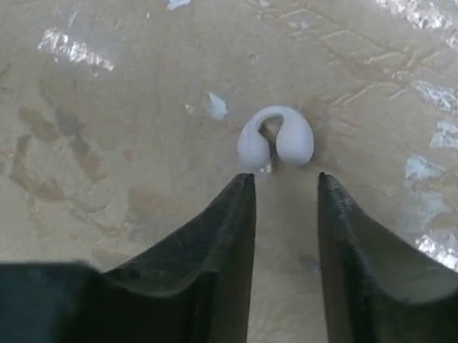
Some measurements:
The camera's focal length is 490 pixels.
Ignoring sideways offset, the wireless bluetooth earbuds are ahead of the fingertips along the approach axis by 3 cm.
